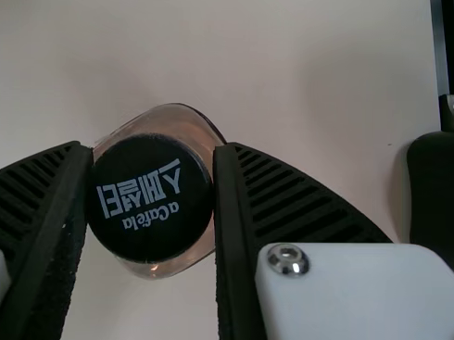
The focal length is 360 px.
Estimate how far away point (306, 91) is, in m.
0.274
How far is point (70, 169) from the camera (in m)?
0.108
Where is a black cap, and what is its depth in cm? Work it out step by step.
Position in the image: (151, 195)
Edges: (139, 261), (163, 135)
Span in pixels = √((163 - 139)² + (261 - 135)²) = 128 px
Actual span ≈ 3.8 cm
Distance from the camera = focal length × actual span / span in pixels = 360 × 3.8 / 128 = 10.7 cm
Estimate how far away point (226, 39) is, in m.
0.285
